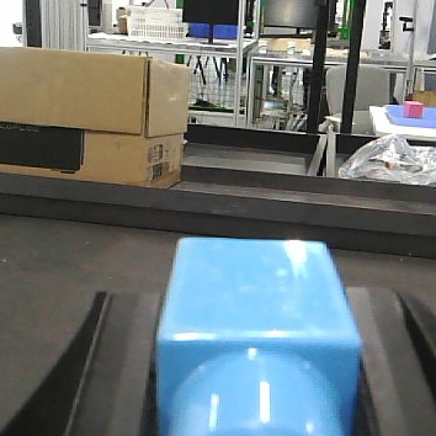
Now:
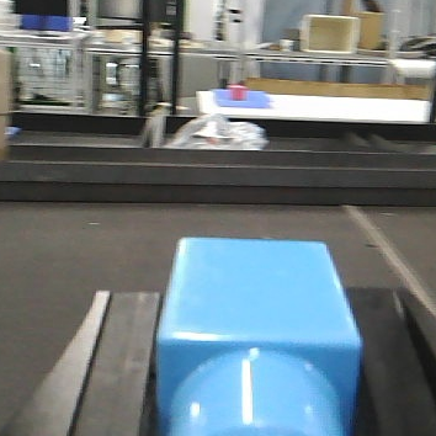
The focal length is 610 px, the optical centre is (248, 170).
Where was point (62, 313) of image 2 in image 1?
hidden
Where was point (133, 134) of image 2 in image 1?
[302, 153]
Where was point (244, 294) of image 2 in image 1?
moved
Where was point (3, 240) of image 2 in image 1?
hidden
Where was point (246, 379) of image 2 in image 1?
moved
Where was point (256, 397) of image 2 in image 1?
moved
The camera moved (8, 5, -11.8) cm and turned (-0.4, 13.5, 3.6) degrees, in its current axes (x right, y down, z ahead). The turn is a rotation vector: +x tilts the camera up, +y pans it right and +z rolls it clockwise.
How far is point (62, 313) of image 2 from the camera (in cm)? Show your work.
Same point in image 1: hidden, so can't triangulate
Estimated depth ≈ 72.5 cm
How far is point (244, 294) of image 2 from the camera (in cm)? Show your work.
Same point in image 1: it moved, so can't triangulate
Estimated depth ≈ 9.6 cm
